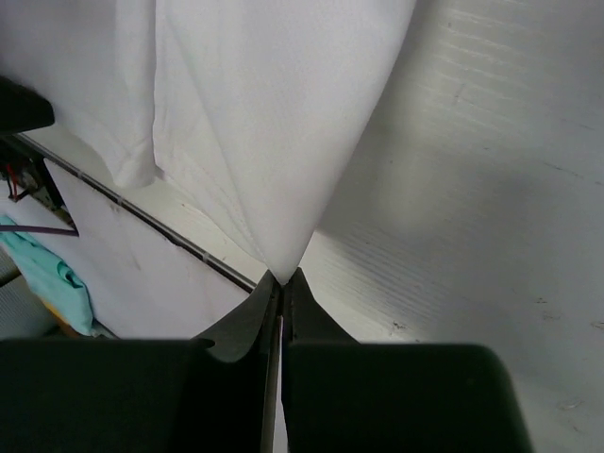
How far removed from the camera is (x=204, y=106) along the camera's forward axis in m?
0.151

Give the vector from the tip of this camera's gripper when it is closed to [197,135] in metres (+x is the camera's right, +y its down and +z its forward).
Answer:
(-0.041, -0.060, 0.017)

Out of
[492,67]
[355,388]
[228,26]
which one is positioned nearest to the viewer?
[355,388]

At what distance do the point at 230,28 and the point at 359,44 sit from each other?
48 mm

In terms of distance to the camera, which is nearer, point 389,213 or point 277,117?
point 277,117

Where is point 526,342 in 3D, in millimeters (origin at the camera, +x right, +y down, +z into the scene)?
(94, 46, 154)

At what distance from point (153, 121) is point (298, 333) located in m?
0.146

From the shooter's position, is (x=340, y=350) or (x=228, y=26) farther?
(x=228, y=26)

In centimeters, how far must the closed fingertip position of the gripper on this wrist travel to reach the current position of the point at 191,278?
18.1

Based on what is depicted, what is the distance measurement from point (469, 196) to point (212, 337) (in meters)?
0.101

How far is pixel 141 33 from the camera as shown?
0.155 meters

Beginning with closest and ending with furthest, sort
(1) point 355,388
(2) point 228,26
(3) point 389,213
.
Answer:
(1) point 355,388, (2) point 228,26, (3) point 389,213

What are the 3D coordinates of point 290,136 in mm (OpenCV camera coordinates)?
(-4, -34, 129)

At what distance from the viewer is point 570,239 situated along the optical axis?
0.119m

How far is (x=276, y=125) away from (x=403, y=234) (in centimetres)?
7.1

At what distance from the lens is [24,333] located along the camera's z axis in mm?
3783

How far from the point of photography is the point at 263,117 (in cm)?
13.3

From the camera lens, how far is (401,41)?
10.8 centimetres

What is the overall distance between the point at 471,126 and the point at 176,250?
23.5 centimetres

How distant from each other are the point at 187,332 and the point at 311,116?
1.141 feet

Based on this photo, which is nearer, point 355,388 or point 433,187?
point 355,388

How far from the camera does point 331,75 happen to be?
115 millimetres

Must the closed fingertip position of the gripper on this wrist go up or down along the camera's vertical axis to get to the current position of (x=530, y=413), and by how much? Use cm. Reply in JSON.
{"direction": "down", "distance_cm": 7.1}

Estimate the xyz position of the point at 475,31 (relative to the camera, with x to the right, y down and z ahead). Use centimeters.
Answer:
(4.8, -5.6, 10.1)

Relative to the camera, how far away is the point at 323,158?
12.6 cm

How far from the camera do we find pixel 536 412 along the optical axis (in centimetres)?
17.4

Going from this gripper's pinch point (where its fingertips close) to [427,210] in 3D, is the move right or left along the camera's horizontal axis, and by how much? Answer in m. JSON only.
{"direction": "right", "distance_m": 0.055}
